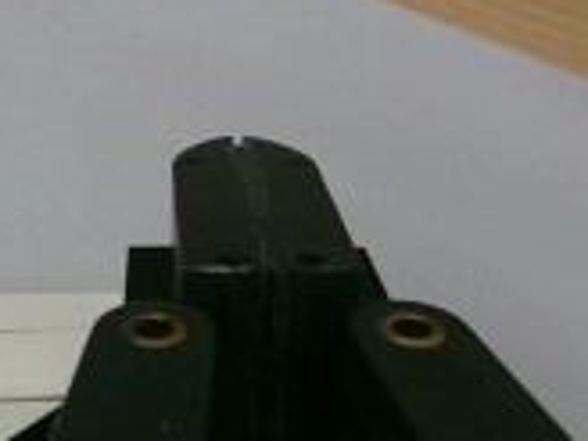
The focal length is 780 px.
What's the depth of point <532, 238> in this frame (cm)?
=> about 20.1 centimetres
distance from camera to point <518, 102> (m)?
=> about 0.230 metres
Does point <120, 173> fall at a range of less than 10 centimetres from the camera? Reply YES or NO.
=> NO
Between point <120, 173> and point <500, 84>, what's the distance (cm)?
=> about 11.3 centimetres
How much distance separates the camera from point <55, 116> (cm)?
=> about 20.7 centimetres
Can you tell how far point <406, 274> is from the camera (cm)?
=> about 19.0 centimetres
